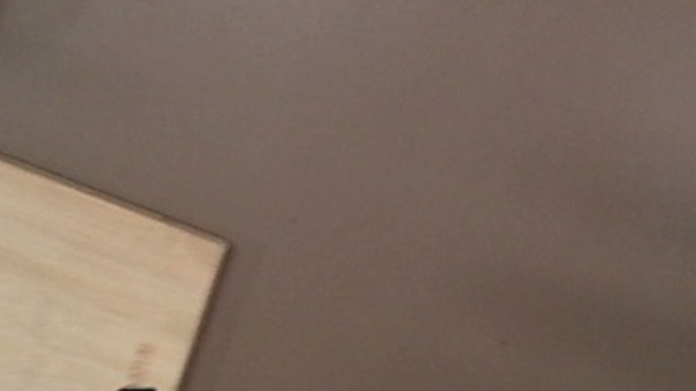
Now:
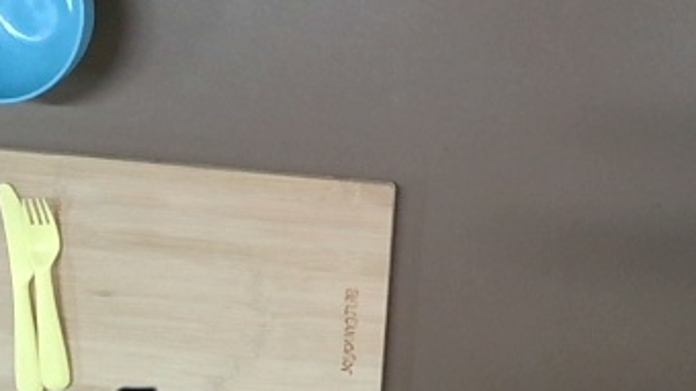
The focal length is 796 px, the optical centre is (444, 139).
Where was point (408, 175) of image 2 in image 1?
[244, 238]
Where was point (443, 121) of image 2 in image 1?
[297, 191]
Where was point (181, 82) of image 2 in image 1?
[22, 67]
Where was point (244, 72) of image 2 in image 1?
[95, 76]
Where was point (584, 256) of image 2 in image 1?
[410, 375]
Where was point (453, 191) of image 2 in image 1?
[288, 268]
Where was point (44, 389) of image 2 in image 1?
out of view
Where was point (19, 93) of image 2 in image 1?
out of view
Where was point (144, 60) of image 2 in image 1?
out of view
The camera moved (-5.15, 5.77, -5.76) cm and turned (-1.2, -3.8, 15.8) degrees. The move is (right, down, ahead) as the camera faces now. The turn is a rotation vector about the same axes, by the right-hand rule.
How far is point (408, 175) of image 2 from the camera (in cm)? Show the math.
In image 1: (244, 238)
Lens distortion: small
Corrected for the turn = (244, 238) rotated by (1.2, 3.8, -15.8) degrees = (331, 263)
Parallax in y = 263 - 175 = 88 px
Pixels from centre = 263 - 139 = 124 px
Depth = (focal length × move down - pixels from centre × move ahead) / parallax = (796 × 5.77 - 124 × (-5.76)) / 88 = (4592.92 - (-714.24)) / 88 = 5307.16 / 88 = 60.3 cm
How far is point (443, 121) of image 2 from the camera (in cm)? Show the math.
In image 1: (297, 191)
Lens distortion: small
Corrected for the turn = (297, 191) rotated by (1.2, 3.8, -15.8) degrees = (368, 205)
Parallax in y = 205 - 121 = 84 px
Pixels from centre = 205 - 139 = 66 px
Depth = (focal length × move down - pixels from centre × move ahead) / parallax = (796 × 5.77 - 66 × (-5.76)) / 84 = (4592.92 - (-380.16)) / 84 = 4973.08 / 84 = 59.2 cm
